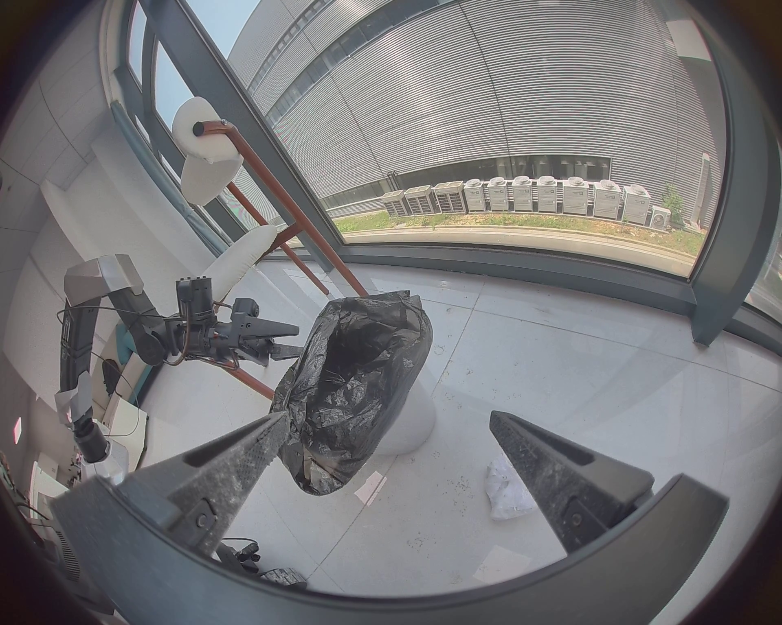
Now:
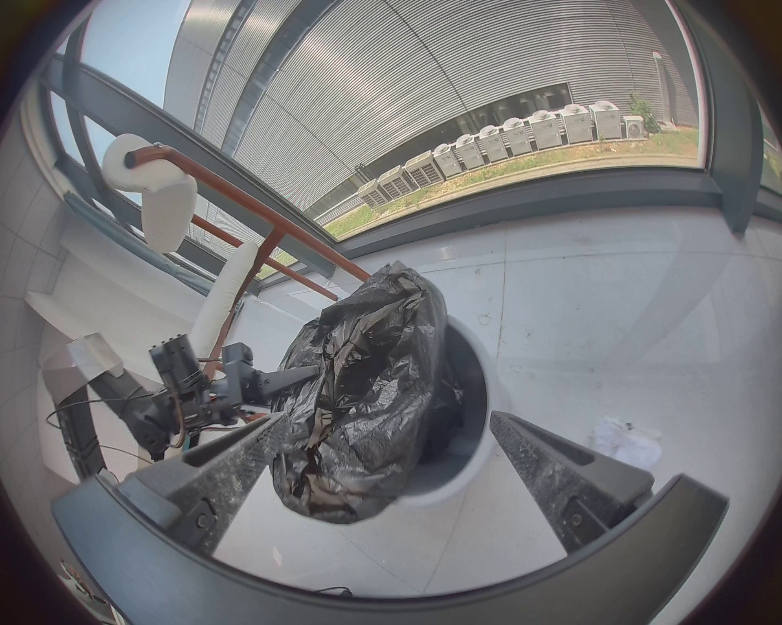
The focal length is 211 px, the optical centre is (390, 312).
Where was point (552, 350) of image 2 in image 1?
[483, 391]
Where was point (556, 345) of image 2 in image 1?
[487, 388]
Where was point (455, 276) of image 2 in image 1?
[429, 307]
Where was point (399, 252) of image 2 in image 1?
[392, 272]
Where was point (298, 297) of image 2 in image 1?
[294, 279]
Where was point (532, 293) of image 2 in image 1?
[484, 341]
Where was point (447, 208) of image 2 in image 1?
[444, 249]
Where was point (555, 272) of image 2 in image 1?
[509, 331]
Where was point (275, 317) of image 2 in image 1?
[266, 289]
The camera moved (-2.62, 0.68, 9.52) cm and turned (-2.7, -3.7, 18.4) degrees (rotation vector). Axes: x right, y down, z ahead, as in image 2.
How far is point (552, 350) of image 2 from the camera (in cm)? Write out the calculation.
In image 1: (483, 391)
Lens distortion: too large to triangulate
Estimated depth ~ 33.3 cm
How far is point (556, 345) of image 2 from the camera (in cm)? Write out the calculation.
In image 1: (487, 388)
Lens distortion: too large to triangulate
Estimated depth ~ 33.2 cm
